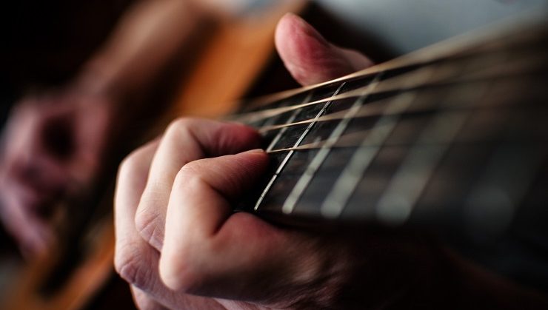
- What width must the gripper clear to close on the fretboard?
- approx. 5.8 cm
